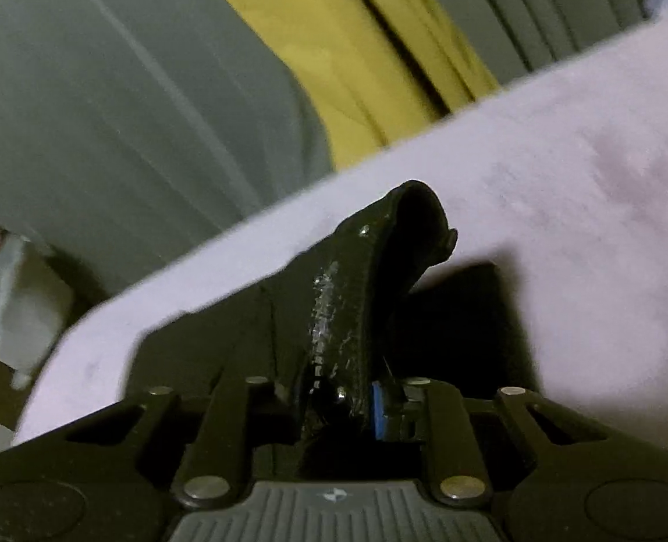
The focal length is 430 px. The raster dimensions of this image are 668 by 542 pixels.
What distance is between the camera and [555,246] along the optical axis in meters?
0.248

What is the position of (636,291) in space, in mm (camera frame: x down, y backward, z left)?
(12, -197, -165)

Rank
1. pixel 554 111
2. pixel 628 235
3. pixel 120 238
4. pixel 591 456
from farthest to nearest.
1. pixel 120 238
2. pixel 554 111
3. pixel 628 235
4. pixel 591 456

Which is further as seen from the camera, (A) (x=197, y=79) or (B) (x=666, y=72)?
(A) (x=197, y=79)

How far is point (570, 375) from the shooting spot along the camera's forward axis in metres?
0.198

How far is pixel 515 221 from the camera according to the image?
11.04 inches

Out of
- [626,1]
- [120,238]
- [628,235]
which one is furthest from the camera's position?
[120,238]

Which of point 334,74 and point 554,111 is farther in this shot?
point 334,74

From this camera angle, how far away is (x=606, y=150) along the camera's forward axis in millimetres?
259

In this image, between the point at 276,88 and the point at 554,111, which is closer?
the point at 554,111

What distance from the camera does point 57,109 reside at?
1.077 meters

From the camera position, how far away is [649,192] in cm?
21.9

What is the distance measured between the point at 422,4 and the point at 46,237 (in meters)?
1.610

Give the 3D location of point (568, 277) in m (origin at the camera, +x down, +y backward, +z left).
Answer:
(0.004, -0.231, -0.138)

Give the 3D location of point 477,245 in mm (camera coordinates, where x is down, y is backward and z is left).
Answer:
(-17, -291, -99)

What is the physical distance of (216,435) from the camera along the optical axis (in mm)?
71

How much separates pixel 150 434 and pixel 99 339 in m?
0.705

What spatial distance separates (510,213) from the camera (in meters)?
0.288

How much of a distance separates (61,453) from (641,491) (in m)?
0.093

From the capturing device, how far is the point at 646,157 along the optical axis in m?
0.233

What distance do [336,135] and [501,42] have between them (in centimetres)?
47.9

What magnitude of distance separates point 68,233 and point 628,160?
5.761 ft

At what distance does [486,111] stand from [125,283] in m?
1.633
